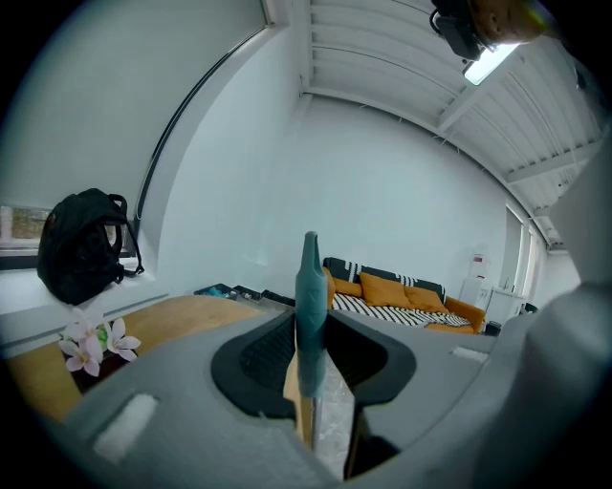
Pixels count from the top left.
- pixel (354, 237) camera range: 1.5 metres
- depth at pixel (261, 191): 1.4 metres
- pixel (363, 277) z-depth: 1.3 metres
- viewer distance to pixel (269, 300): 1.5 metres
